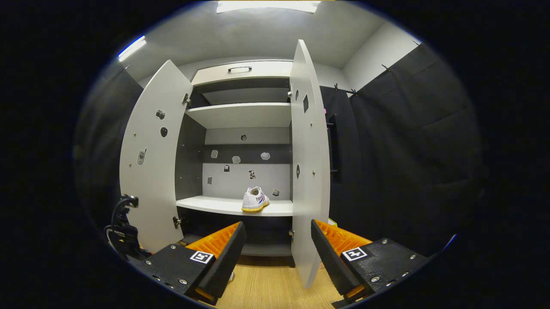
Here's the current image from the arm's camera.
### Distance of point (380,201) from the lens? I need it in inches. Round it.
27in

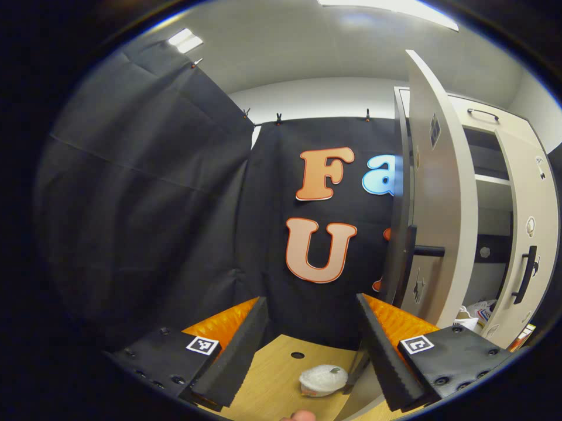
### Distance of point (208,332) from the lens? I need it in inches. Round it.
3in

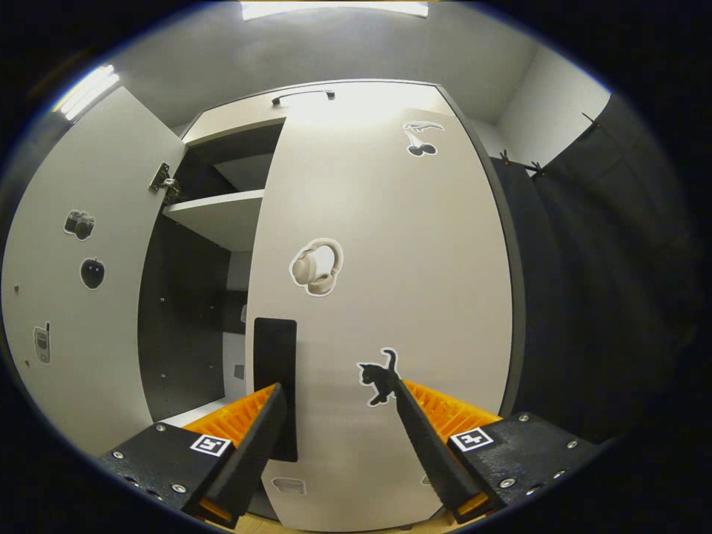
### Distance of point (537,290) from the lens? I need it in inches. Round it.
25in

